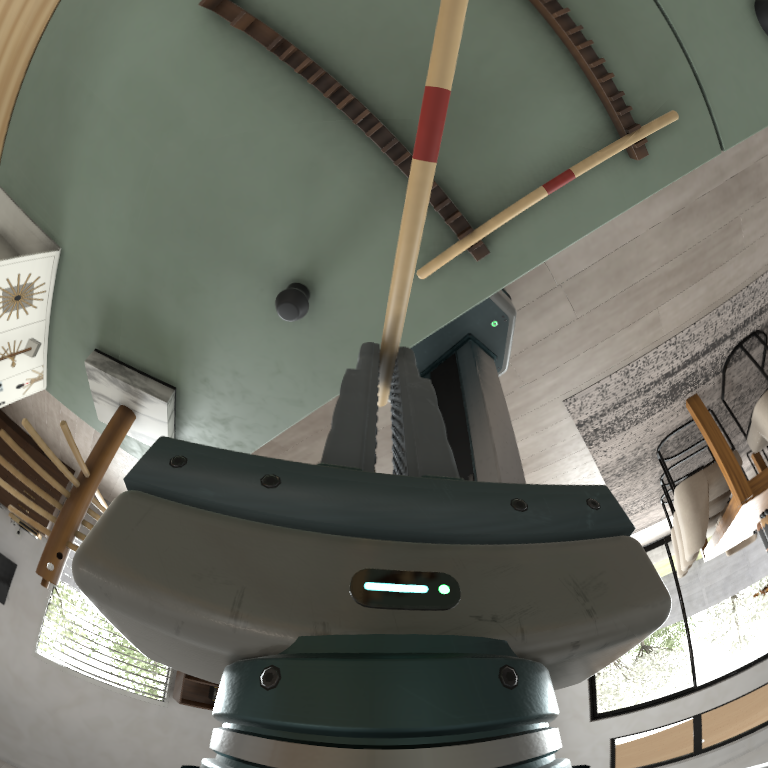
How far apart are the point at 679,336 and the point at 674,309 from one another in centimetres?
18.1

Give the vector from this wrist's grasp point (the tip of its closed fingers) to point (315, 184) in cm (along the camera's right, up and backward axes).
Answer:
(-6.3, 16.9, -5.9)

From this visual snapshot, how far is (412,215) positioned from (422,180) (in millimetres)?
16

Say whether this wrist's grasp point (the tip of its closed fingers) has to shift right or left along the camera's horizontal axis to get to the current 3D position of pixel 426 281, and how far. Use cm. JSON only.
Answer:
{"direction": "right", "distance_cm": 4.3}

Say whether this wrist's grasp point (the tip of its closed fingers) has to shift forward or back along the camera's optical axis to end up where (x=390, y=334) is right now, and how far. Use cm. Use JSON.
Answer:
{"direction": "back", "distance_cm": 3.5}

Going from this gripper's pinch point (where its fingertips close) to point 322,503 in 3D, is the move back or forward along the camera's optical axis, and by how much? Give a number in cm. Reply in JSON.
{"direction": "back", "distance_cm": 14.1}

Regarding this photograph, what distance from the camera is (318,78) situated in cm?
18.6

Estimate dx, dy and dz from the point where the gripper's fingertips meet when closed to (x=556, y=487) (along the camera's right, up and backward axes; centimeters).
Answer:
(4.6, -4.1, 12.7)

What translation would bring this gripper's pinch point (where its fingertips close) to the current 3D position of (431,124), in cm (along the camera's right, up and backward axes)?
(1.7, 8.6, 10.6)

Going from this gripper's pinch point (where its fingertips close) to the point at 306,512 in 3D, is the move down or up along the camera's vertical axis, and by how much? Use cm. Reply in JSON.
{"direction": "down", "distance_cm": 3.9}

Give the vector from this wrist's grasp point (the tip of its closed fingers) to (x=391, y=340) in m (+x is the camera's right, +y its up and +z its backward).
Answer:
(0.003, 0.010, 0.033)

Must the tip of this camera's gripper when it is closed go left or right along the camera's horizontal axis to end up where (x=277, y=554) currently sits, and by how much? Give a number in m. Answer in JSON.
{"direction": "left", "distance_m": 0.020}

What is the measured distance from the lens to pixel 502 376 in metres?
1.435

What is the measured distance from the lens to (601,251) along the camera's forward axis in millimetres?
994

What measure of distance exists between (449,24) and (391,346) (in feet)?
0.511

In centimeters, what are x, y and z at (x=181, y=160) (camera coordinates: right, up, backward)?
(-20.0, 22.1, -24.0)

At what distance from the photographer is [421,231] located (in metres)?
0.136

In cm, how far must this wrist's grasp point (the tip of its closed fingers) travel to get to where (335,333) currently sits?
18.9

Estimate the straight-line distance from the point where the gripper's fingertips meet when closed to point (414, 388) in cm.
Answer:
6.2

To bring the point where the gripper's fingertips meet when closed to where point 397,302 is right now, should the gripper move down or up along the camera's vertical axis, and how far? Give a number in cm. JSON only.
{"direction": "up", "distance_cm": 2.6}
